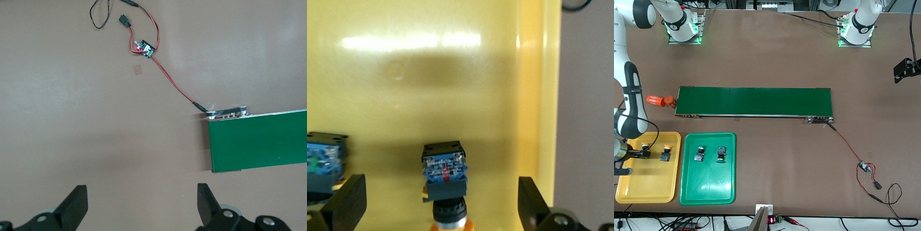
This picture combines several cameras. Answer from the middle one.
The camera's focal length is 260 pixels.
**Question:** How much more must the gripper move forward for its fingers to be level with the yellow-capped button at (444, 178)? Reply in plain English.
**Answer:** The forward distance from the fingertips along the gripper's axis to the yellow-capped button at (444, 178) is 4.1 centimeters.

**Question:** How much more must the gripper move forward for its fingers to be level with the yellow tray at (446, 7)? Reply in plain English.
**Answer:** The forward distance from the fingertips along the gripper's axis to the yellow tray at (446, 7) is 7.1 centimeters.

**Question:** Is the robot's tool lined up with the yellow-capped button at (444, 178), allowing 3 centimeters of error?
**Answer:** Yes.

